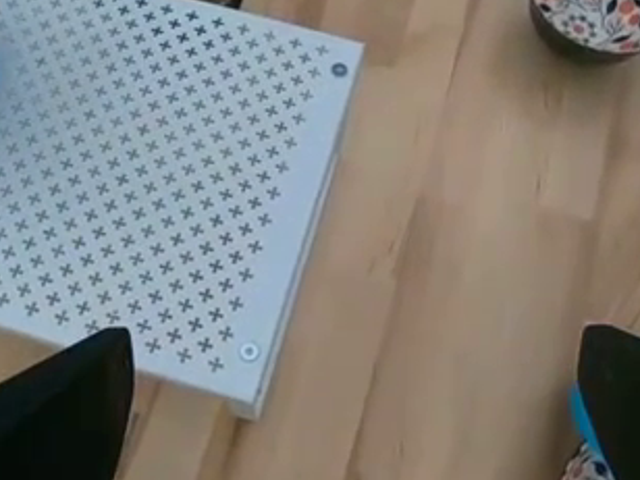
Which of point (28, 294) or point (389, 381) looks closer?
point (28, 294)

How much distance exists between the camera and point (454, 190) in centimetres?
52.4

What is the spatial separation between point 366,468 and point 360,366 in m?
0.068

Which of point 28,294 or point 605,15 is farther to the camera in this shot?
point 605,15

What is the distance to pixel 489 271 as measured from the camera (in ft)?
1.647

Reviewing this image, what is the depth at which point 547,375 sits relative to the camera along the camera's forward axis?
1.565 feet

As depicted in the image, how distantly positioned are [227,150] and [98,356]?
11.33 inches

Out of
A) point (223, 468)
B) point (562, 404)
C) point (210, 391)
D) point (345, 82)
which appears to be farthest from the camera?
point (562, 404)

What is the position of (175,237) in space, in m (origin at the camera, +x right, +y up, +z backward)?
(-0.076, 0.001, -0.350)

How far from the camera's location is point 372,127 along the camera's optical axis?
53.9 centimetres

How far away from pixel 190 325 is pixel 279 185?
8.9 centimetres

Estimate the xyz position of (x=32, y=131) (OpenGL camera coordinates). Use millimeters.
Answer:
(-160, 60, -367)

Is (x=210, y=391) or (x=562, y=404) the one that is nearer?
(x=210, y=391)

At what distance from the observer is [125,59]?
1.274 ft

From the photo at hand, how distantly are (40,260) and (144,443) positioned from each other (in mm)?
161

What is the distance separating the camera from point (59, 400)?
7.9 cm

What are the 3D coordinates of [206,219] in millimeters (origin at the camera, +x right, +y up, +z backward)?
(-60, 11, -355)

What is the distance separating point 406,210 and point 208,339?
0.231 meters

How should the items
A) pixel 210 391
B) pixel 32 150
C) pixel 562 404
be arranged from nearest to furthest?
pixel 210 391, pixel 32 150, pixel 562 404

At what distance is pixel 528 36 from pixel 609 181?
14.6 centimetres

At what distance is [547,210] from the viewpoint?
0.523 meters

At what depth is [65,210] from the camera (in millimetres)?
352

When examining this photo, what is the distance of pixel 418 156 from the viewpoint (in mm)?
532
